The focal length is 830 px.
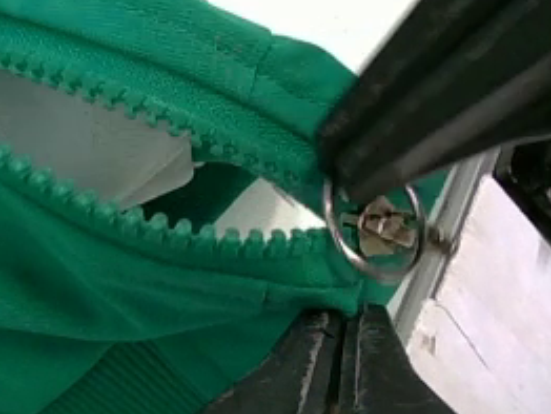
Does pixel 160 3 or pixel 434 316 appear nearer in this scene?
pixel 160 3

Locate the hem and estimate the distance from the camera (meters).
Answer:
[108,394], 0.182 meters

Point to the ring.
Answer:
(375, 228)

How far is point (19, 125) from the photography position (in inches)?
7.35

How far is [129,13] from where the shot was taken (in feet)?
0.471

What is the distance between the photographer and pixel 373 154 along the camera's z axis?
122 mm

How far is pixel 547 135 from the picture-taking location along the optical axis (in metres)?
0.133

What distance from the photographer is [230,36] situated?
139 millimetres

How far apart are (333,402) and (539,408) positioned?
0.306 m

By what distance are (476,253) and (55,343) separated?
25.0cm

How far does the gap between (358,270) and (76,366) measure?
0.072 metres

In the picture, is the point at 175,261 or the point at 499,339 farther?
the point at 499,339

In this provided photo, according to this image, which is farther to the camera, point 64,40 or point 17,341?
point 17,341

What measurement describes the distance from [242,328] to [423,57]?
0.230ft

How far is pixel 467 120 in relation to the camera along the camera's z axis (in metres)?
0.115

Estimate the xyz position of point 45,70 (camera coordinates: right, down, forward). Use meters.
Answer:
(-0.039, -0.024, 0.149)

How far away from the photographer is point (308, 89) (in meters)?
0.138

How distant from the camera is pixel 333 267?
0.141m

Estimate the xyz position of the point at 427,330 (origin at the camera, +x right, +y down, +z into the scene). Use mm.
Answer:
(65, 52, 344)
